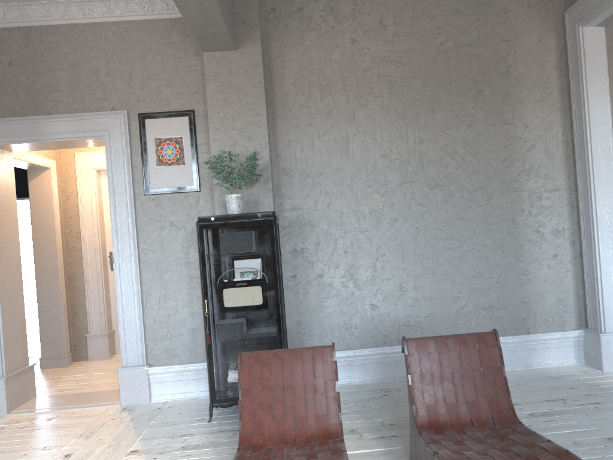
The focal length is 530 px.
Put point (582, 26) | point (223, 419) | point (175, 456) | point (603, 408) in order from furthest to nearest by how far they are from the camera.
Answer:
1. point (582, 26)
2. point (223, 419)
3. point (603, 408)
4. point (175, 456)

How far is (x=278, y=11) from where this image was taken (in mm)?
4422

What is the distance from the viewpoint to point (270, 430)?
101 inches

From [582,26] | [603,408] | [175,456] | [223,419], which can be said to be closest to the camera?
[175,456]

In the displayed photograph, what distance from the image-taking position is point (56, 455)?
3369mm

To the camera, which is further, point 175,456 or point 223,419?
point 223,419

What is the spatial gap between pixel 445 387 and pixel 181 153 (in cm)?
286

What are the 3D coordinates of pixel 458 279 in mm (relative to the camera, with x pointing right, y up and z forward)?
(1091, -418, 4488)

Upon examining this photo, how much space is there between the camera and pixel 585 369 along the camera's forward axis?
433 centimetres

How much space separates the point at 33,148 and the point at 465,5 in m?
3.89

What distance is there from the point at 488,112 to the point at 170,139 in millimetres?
2677

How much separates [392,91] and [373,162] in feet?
2.01

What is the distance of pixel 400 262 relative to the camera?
14.7 feet

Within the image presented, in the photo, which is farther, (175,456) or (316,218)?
(316,218)

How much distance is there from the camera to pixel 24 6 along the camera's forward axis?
4265 millimetres

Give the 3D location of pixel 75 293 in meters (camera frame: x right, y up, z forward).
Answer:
(-2.92, -0.73, 6.11)

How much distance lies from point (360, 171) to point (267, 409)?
2.36 m

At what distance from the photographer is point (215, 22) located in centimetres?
362

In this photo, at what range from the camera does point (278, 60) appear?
442 centimetres

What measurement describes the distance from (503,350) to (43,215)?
4.96 metres

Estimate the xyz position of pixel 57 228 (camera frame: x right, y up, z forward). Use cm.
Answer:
(-302, 2, 588)

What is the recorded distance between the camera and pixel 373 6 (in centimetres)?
446

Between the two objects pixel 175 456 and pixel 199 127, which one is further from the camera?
pixel 199 127
